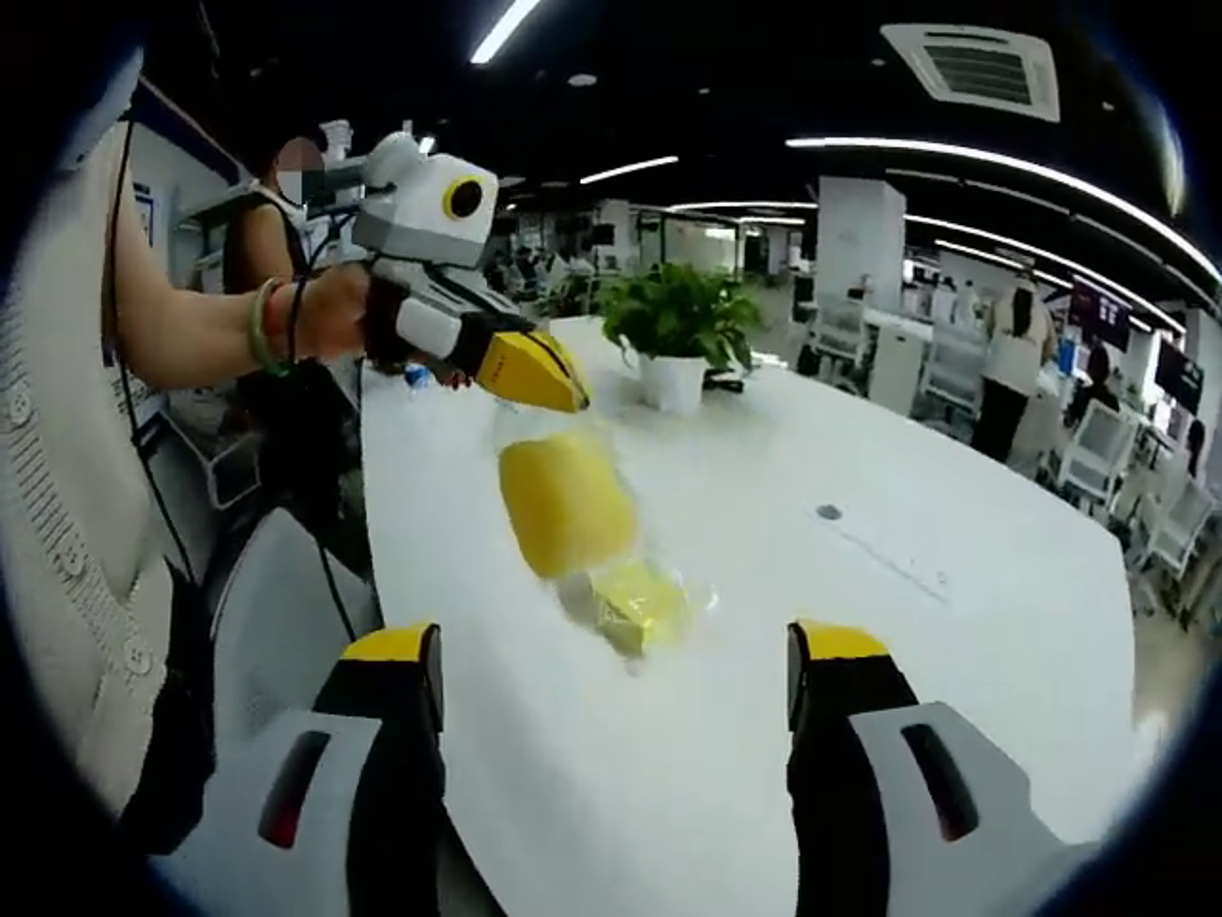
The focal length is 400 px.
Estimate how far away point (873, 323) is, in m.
2.568
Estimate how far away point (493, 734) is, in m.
0.279
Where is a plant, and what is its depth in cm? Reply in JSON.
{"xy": [676, 310], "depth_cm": 75.0}
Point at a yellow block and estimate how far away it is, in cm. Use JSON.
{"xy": [569, 507], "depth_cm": 18.7}
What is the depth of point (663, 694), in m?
0.320
